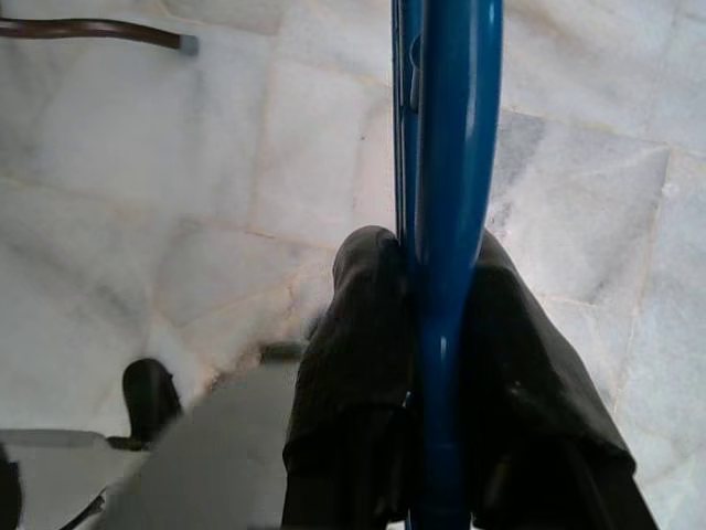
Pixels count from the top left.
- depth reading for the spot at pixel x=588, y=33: 25 in
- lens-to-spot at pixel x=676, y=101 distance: 25 in
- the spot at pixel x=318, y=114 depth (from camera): 24 in
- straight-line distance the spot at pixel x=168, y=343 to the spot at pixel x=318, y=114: 15 in
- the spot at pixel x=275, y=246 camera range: 24 in
